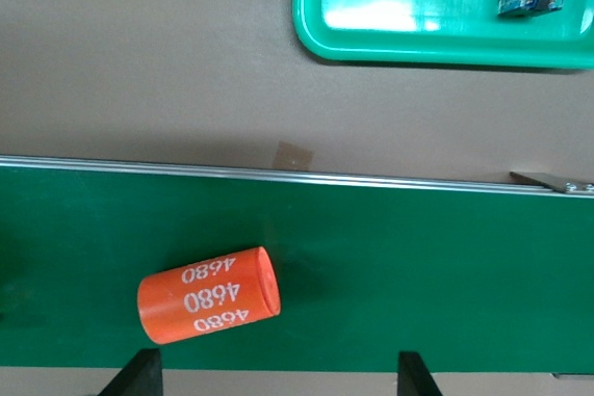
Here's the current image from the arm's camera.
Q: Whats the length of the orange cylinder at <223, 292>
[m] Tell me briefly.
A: At its longest, the orange cylinder at <223, 292> measures roughly 0.086 metres.
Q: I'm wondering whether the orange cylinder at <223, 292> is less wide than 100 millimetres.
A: Yes.
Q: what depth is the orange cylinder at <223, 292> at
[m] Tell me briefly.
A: The camera sees the orange cylinder at <223, 292> at a depth of 0.243 metres.
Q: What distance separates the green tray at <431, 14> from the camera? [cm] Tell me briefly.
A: Measured from the camera, the green tray at <431, 14> is 29.8 centimetres away.
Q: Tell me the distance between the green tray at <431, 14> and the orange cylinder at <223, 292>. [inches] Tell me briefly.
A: The green tray at <431, 14> and the orange cylinder at <223, 292> are 9.8 inches apart.
